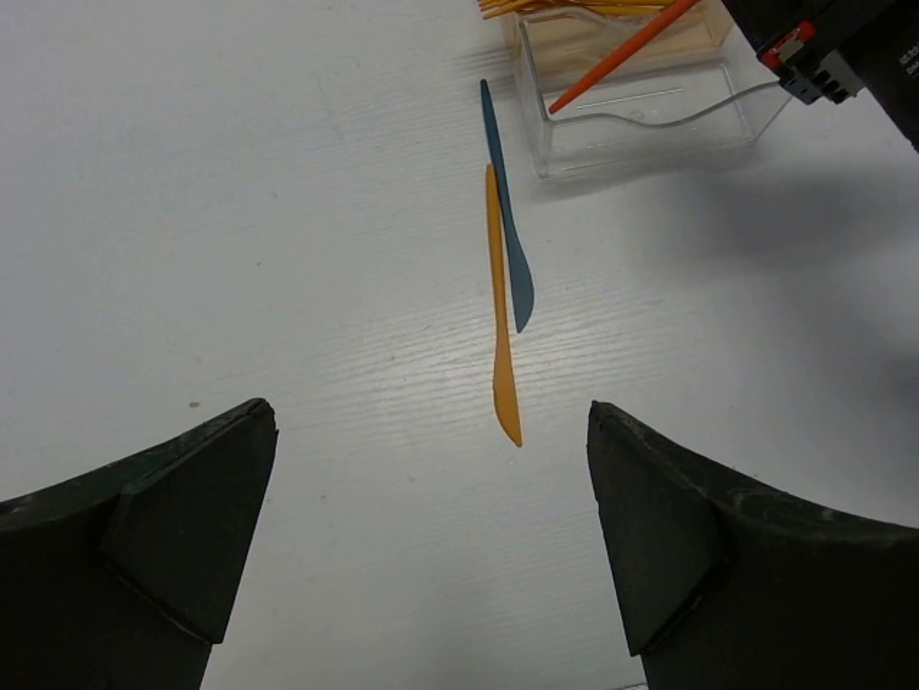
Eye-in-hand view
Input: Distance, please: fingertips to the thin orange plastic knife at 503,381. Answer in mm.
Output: Approximately 204 mm.
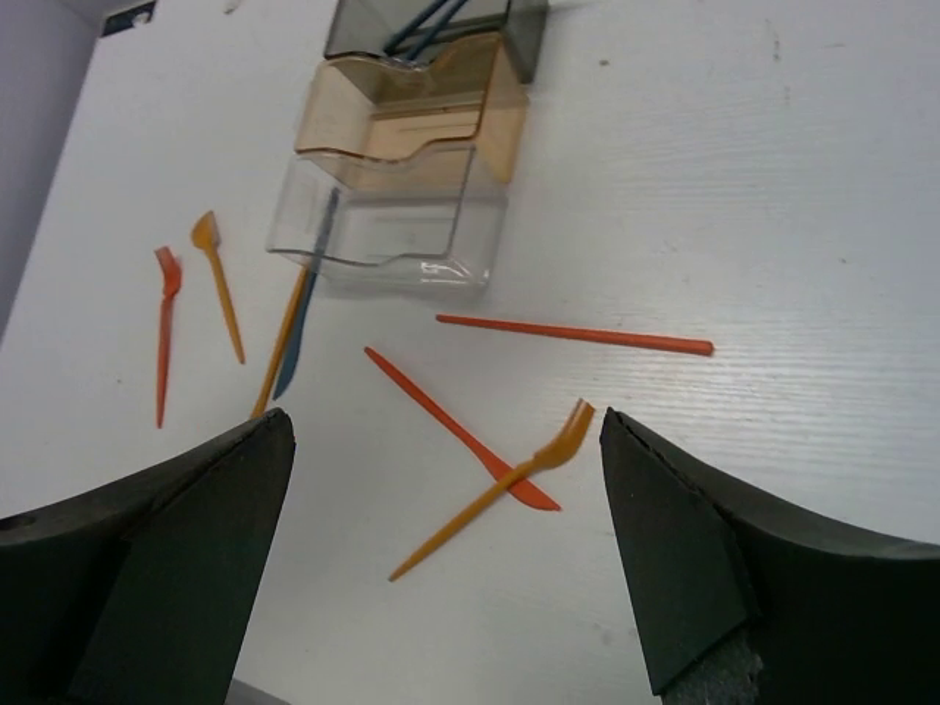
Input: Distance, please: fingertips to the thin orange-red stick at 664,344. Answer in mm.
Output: Approximately 229 mm.
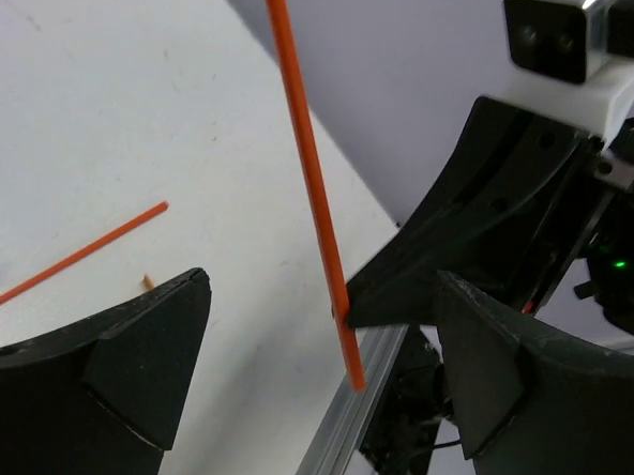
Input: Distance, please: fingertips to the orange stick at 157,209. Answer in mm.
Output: Approximately 294 mm.
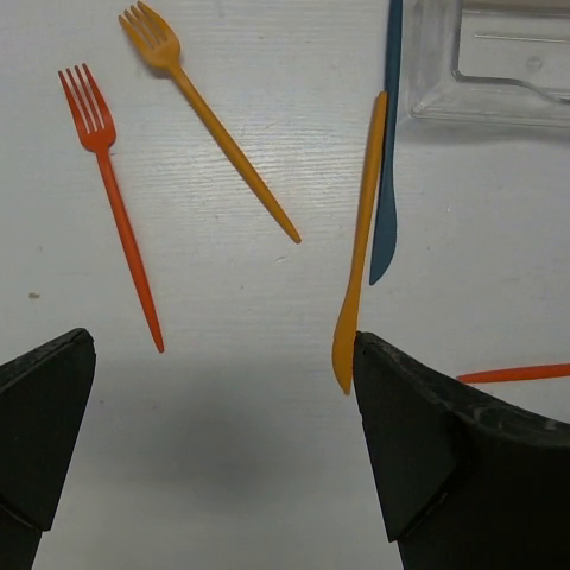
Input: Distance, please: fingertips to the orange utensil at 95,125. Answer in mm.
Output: Approximately 199 mm.
